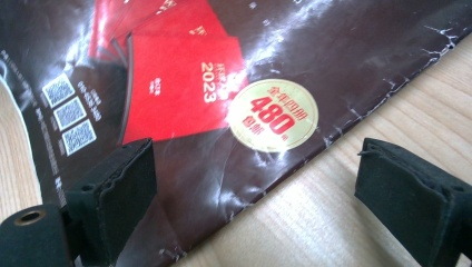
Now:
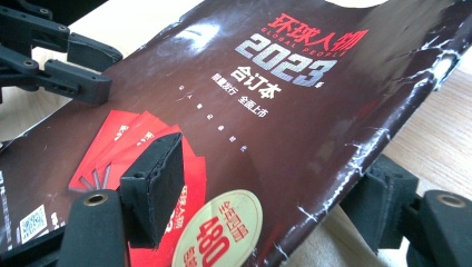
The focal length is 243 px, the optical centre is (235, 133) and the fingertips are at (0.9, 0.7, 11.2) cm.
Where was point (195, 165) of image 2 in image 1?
[228, 44]
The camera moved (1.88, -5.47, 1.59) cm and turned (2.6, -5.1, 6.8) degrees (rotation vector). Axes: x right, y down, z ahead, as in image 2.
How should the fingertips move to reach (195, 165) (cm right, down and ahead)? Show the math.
In image 1: (228, 44)
Lens distortion: small
With the camera's turn undone = (228, 44) rotated by (-2.6, 5.1, -6.8) degrees = (240, 56)
Parallax in y = 56 - 165 = -109 px
Pixels from centre = 56 - 133 = -77 px
Depth = (focal length * move down - pixels from centre * move ahead) / parallax = (243 * (-5.47) - (-77) * 1.59) / (-109) = (-1329.21 - (-122.43)) / (-109) = -1206.78 / (-109) = 11.1 cm
Right of the camera = (x - centre x) * depth / focal length = (195 - 235) * 11.1 / 243 = -1.8 cm
Down from the camera = (y - centre y) * depth / focal length = (165 - 133) * 11.1 / 243 = 1.5 cm
Offset = (right, down, depth) - fingertips = (-1.8, 1.5, 11.1) - (0.9, 0.7, 11.2) = (-2.7, 0.8, -0.1) cm
Would closing now pinch that exact spot? maybe
